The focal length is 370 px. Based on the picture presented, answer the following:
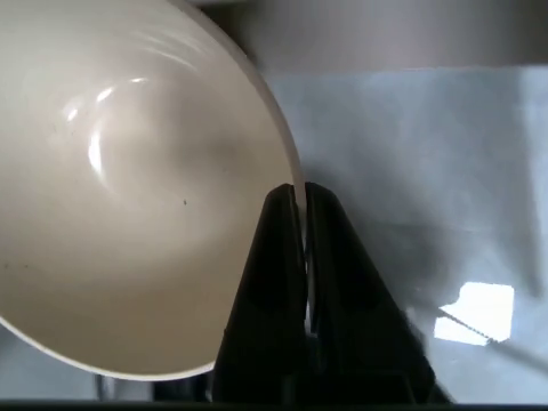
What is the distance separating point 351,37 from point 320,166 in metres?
0.234

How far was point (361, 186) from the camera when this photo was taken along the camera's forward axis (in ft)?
2.233

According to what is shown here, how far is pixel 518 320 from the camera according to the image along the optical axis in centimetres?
65.2

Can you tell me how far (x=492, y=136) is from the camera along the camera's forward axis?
0.608 m

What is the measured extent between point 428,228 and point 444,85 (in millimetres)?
245

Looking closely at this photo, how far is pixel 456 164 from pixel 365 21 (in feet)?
0.928

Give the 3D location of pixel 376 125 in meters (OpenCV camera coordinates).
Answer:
(0.179, -0.141, 0.654)

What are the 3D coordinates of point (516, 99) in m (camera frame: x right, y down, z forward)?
(0.384, -0.167, 0.588)

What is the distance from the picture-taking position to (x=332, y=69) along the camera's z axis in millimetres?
548

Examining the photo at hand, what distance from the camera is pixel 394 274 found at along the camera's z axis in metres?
0.700

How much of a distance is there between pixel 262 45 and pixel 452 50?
10.63 inches

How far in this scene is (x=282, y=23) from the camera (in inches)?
21.76

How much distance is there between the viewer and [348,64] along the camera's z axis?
0.542m

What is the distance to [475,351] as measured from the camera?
69.2cm

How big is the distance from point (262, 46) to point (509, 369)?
0.713 m

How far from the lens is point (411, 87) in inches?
24.72

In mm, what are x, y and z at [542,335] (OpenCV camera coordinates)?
(466, 225, 646)

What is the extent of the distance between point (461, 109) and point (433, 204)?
0.166 meters
